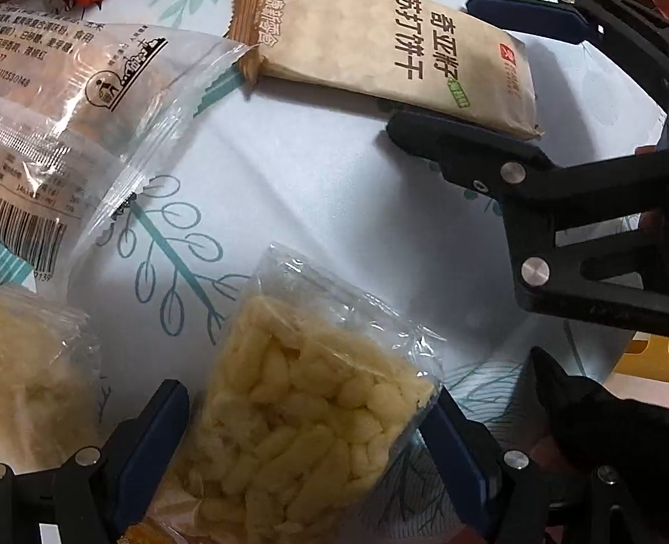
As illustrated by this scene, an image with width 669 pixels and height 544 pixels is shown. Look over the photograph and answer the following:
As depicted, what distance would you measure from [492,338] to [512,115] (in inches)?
3.28

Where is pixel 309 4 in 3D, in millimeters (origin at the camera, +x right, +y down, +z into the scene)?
(-6, -89, 93)

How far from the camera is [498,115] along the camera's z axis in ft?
0.361

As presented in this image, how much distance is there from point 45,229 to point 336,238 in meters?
0.094

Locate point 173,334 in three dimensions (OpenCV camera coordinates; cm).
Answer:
(-4.9, 1.9, 10.0)

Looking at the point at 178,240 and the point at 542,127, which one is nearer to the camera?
the point at 178,240

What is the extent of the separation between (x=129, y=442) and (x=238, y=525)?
4.2 cm

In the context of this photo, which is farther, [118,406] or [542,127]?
[542,127]

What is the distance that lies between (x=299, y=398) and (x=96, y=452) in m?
0.054

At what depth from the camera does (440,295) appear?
0.379ft

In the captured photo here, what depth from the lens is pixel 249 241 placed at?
0.103 metres

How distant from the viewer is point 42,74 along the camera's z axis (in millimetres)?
80

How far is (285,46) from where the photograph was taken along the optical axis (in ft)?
0.309

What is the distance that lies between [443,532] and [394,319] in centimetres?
10.2

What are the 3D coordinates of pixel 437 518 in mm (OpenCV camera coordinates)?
(47, 102, 118)

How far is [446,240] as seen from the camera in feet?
0.377

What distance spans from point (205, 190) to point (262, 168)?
1.8 centimetres

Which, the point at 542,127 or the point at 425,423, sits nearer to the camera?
the point at 425,423

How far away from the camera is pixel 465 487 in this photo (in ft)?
0.230

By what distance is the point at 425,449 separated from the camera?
11.5 cm

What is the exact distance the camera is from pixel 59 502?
4.4 centimetres
